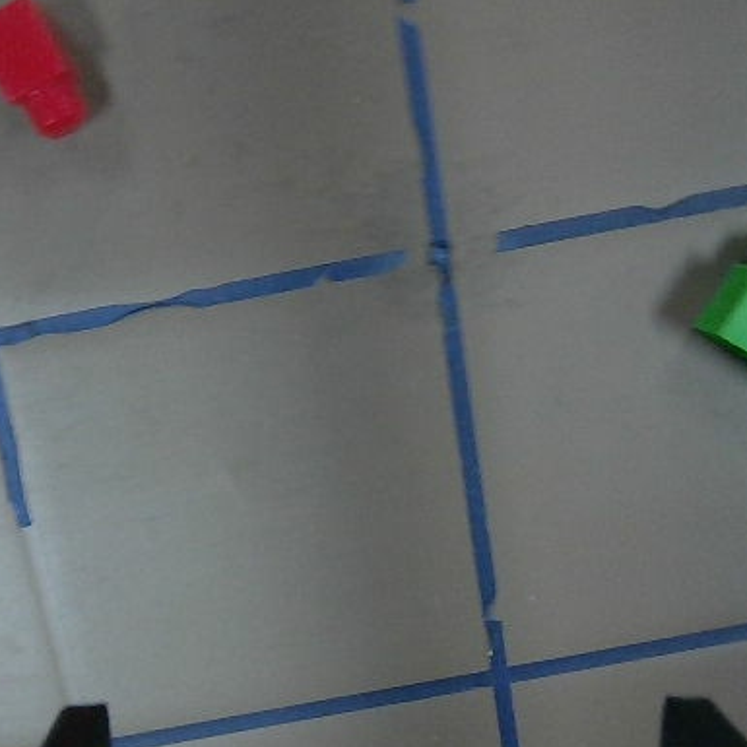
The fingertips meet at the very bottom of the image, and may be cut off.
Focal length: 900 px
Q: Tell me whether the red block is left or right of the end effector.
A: Left
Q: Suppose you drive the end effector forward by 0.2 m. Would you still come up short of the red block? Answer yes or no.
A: Yes
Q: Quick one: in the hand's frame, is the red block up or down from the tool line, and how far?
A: 0.177 m up
